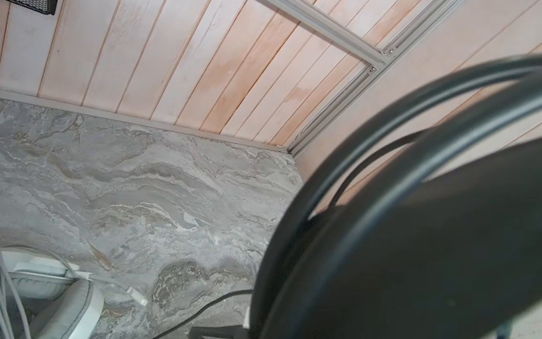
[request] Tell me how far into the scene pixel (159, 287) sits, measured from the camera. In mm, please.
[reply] roughly 555 mm
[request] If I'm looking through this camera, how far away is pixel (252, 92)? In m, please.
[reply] roughly 0.832 m
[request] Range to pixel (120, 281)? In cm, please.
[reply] roughly 52.0 cm
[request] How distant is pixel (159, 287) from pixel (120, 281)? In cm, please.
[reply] roughly 6.5 cm
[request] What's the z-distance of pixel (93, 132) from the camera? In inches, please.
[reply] roughly 24.8 in
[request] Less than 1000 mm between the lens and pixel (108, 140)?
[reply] yep
